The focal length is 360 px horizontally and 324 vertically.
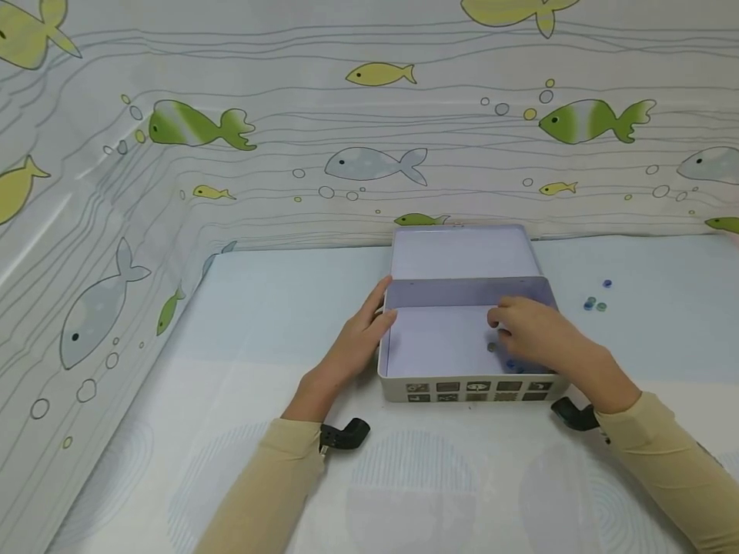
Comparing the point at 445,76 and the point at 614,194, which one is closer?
the point at 445,76

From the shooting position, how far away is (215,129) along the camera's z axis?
54.9 cm

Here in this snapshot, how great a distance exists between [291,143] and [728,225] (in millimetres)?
792

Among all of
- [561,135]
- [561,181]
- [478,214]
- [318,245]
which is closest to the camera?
[561,135]

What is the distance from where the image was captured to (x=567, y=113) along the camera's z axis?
1.621 feet

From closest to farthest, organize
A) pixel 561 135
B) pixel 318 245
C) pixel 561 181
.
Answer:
1. pixel 561 135
2. pixel 561 181
3. pixel 318 245

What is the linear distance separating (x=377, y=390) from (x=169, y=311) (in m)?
0.333

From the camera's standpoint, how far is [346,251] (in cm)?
74.3

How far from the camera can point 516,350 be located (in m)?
0.421

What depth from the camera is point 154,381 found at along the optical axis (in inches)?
21.96

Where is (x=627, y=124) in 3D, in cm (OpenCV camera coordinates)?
(39.3, -26.1, 50.4)

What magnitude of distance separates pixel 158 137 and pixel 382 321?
1.408 feet

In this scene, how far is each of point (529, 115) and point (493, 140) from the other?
0.063 metres

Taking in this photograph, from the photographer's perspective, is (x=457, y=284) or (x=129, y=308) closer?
(x=129, y=308)

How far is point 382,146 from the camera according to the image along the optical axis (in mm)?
570

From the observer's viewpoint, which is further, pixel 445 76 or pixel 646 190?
pixel 646 190

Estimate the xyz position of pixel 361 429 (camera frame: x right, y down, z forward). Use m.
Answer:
(-0.008, 0.202, 0.435)

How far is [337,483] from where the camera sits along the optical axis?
1.389ft

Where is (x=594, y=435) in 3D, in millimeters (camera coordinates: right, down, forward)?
(274, 216, 407)

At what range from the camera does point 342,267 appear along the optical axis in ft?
2.327

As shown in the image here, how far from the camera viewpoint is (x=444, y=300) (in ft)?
1.816

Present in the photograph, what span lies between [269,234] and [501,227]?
440 millimetres

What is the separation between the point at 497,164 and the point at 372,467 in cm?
51.9
